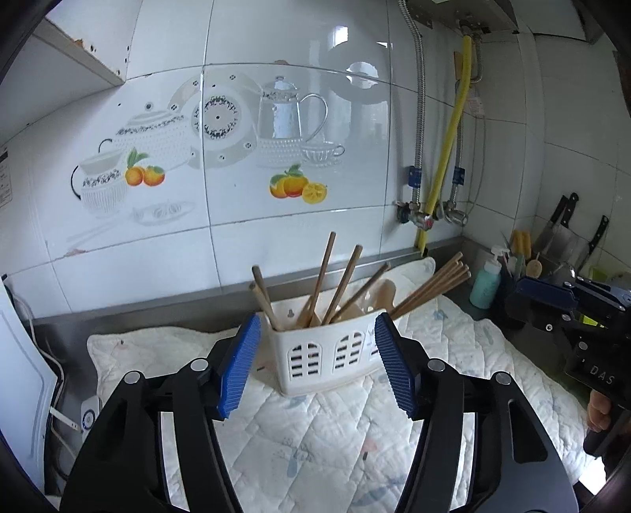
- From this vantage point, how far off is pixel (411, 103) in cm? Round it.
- 40 cm.
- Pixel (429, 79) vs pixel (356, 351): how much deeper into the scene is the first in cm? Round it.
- 7 cm.
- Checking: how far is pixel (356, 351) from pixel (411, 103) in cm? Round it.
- 47 cm.
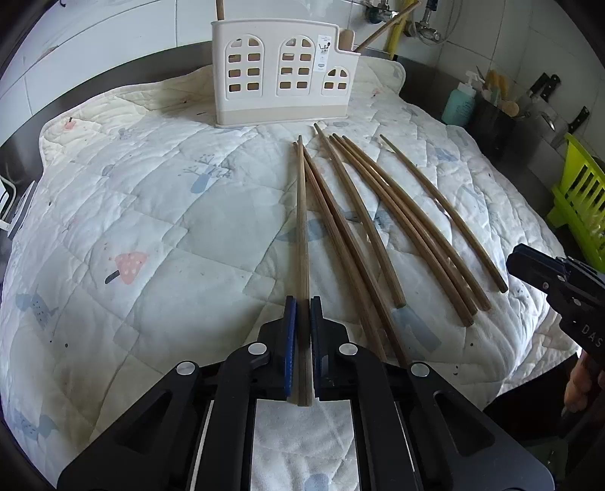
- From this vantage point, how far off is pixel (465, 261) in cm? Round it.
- 16 cm.
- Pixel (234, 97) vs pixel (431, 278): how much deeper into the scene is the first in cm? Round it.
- 8 cm.
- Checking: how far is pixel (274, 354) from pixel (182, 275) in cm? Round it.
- 9 cm.
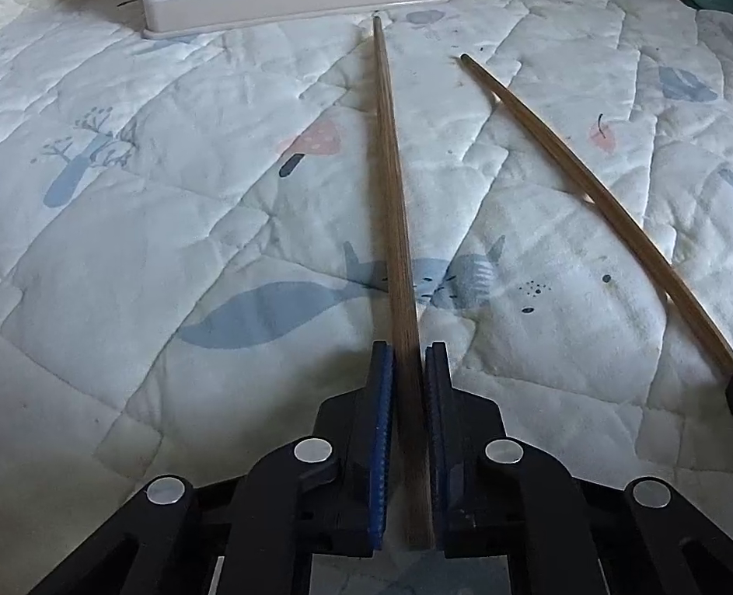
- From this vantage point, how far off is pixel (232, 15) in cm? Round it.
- 23 cm.
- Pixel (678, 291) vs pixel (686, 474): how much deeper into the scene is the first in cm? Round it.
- 3 cm.
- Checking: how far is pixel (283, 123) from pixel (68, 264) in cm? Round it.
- 10 cm.
